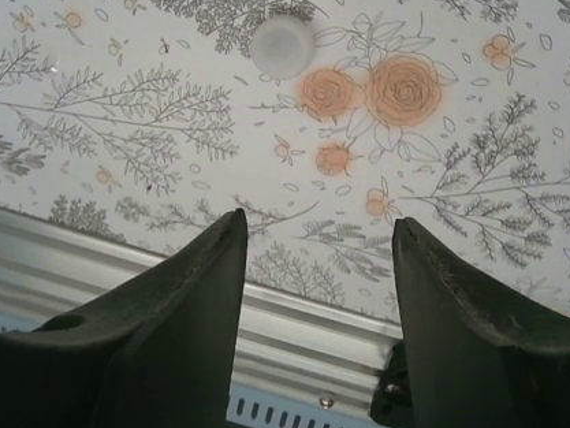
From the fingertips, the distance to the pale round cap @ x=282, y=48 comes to 6.0 inches.
